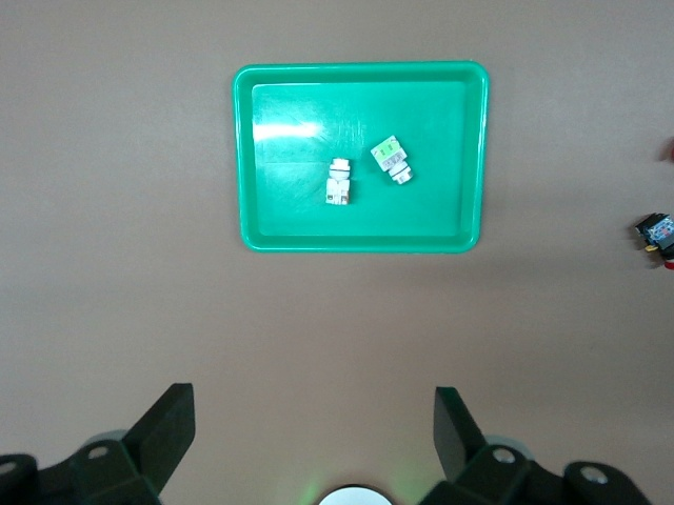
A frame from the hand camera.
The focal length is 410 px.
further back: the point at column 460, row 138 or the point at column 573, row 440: The point at column 573, row 440.
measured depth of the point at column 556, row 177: 0.57 meters.
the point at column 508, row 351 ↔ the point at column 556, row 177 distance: 0.27 meters.
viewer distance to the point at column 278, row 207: 0.60 meters.
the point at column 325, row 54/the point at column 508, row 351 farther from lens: The point at column 508, row 351.
